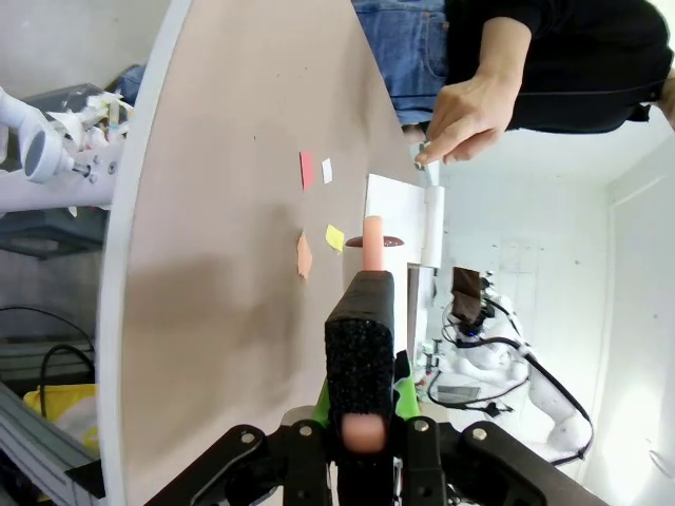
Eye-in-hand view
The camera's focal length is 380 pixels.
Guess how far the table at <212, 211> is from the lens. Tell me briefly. Looks like 181 mm.
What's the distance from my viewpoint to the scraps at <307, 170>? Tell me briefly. Maybe 287 mm.
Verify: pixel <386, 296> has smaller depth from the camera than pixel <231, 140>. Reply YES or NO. YES.
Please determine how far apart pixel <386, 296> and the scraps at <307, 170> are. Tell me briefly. About 186 mm, straight-line.
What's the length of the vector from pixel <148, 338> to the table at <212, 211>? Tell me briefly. Around 70 mm, point to point.
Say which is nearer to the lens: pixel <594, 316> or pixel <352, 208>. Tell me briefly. That would be pixel <352, 208>.
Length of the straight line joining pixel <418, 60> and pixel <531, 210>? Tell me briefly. They're about 3539 mm apart.
